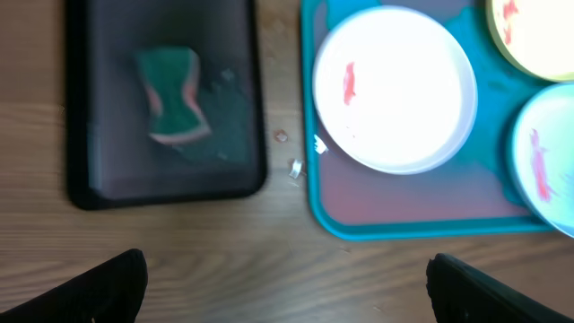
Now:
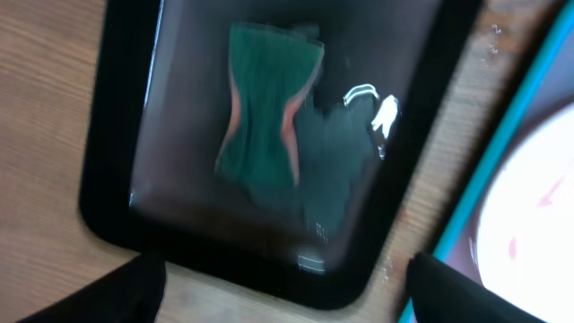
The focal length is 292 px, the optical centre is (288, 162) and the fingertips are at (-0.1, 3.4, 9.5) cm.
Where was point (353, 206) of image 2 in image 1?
[249, 138]
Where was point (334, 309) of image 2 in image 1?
[253, 192]
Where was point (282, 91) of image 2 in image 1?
[179, 79]
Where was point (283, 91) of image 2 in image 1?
[178, 79]
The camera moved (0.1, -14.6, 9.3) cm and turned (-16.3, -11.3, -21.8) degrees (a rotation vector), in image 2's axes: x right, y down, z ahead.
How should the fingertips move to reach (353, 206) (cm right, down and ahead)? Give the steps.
In image 1: (249, 138)
Lens distortion: small
With the camera's turn undone = (249, 138) rotated by (16.3, 11.3, 21.8) degrees = (334, 49)
Disparity in y = 49 - 206 = -157 px
Pixels from centre = 49 - 162 = -113 px
Depth = (focal length * move down - pixels from centre * move ahead) / disparity = (292 * (-14.6) - (-113) * 9.3) / (-157) = (-4263.2 - (-1050.9)) / (-157) = -3212.3 / (-157) = 20.5 cm
Right of the camera = (x - centre x) * depth / focal length = (353 - 288) * 20.5 / 292 = 4.6 cm
Down from the camera = (y - centre y) * depth / focal length = (206 - 162) * 20.5 / 292 = 3.1 cm
From the fingertips = (right, down, depth) - fingertips = (4.6, 3.1, 20.5) - (-0.1, 3.4, 9.5) = (4.7, -0.3, 11.0) cm
Would the fingertips close on that exact spot? no
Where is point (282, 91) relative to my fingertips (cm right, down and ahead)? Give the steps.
In image 1: (179, 79)
Lens distortion: small
With the camera's turn undone = (179, 79) rotated by (16.3, 11.3, 21.8) degrees = (287, -43)
Disparity in y = -43 - 91 = -134 px
Pixels from centre = -43 - 162 = -205 px
Depth = (focal length * move down - pixels from centre * move ahead) / disparity = (292 * (-14.6) - (-205) * 9.3) / (-134) = (-4263.2 - (-1906.5)) / (-134) = -2356.7 / (-134) = 17.6 cm
Right of the camera = (x - centre x) * depth / focal length = (282 - 288) * 17.6 / 292 = -0.4 cm
Down from the camera = (y - centre y) * depth / focal length = (91 - 162) * 17.6 / 292 = -4.3 cm
From the fingertips = (right, down, depth) - fingertips = (-0.4, -4.3, 17.6) - (-0.1, 3.4, 9.5) = (-0.3, -7.7, 8.1) cm
Would the fingertips close on that exact spot? no
